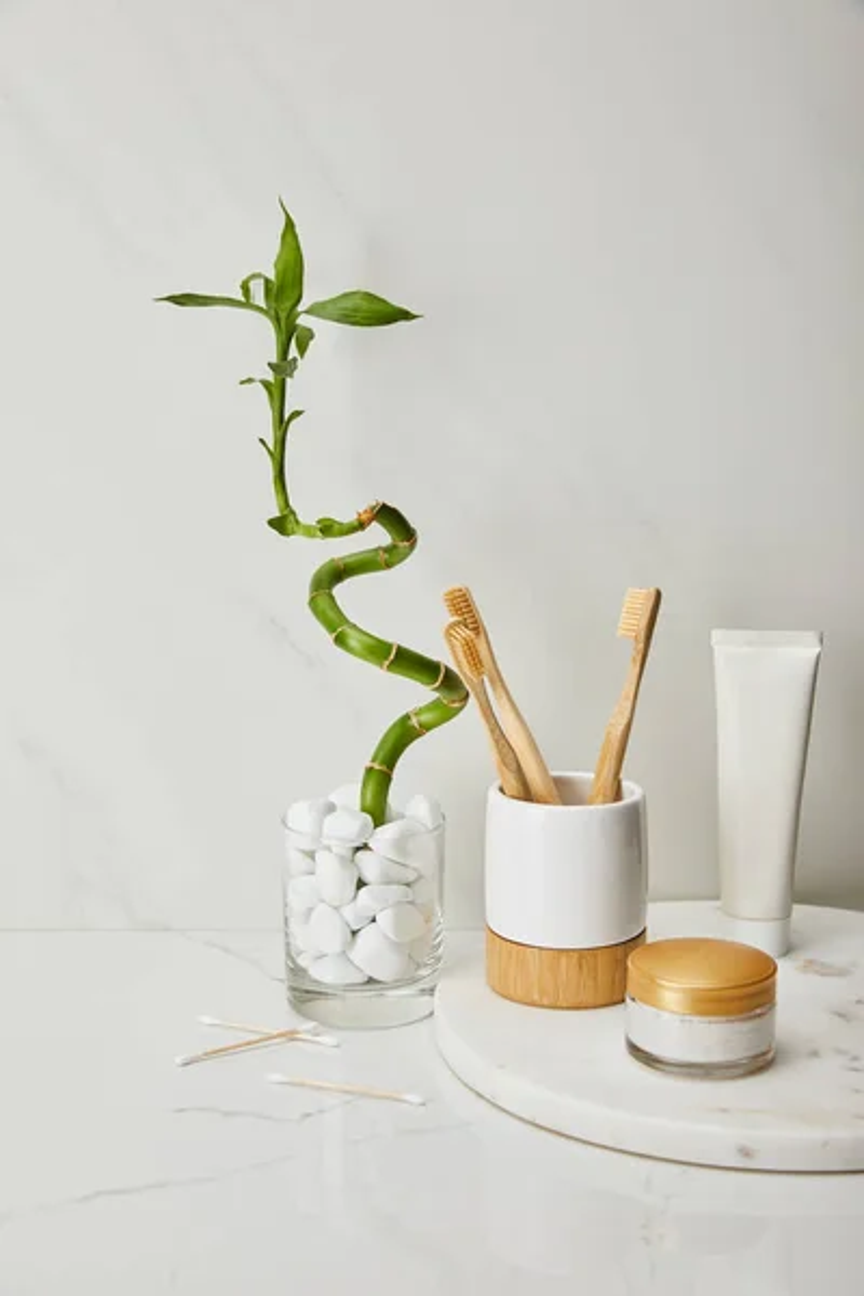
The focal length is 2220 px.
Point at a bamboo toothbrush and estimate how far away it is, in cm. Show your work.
Location: (629, 696)
Edges: (603, 804), (646, 590)
Apparent size = √((646 − 603)² + (804 − 590)²) = 218 px
Actual size ≈ 10.5 cm
Distance = focal length × actual size ÷ apparent size = 2220 × 10.5 ÷ 218 = 106.9 cm
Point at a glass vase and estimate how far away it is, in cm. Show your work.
Location: (363, 923)
Edges: (353, 1024), (370, 821)
Apparent size = √((370 − 353)² + (1024 − 821)²) = 204 px
Actual size ≈ 9.8 cm
Distance = focal length × actual size ÷ apparent size = 2220 × 9.8 ÷ 204 = 106.6 cm
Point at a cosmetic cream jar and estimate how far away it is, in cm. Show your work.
Location: (700, 1007)
Edges: (627, 990), (774, 1024)
Apparent size = √((774 − 627)² + (1024 − 990)²) = 151 px
Actual size ≈ 6.5 cm
Distance = focal length × actual size ÷ apparent size = 2220 × 6.5 ÷ 151 = 95.6 cm
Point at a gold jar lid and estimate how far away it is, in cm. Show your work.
Location: (703, 977)
Edges: (627, 973), (776, 981)
Apparent size = √((776 − 627)² + (981 − 973)²) = 149 px
Actual size ≈ 6.4 cm
Distance = focal length × actual size ÷ apparent size = 2220 × 6.4 ÷ 149 = 95.4 cm
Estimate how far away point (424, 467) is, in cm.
117.4
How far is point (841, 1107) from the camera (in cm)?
94.0
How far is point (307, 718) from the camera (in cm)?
119.0
